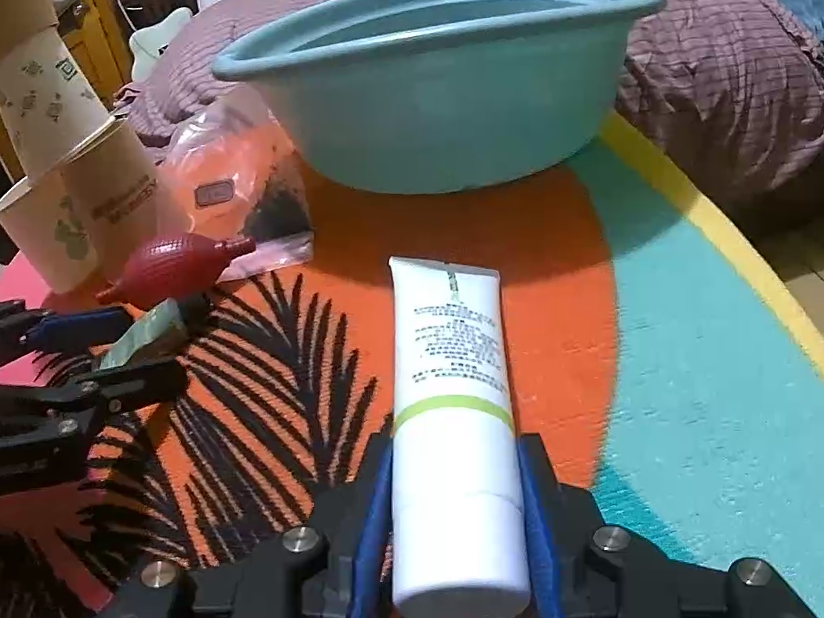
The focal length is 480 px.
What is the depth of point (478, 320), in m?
0.146
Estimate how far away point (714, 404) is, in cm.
14.1
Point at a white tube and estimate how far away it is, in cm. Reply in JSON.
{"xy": [462, 573], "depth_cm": 8.0}
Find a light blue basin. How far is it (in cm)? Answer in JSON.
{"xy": [479, 78], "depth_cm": 17.7}
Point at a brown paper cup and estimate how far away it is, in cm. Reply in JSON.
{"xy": [118, 191], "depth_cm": 21.8}
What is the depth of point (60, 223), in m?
0.230
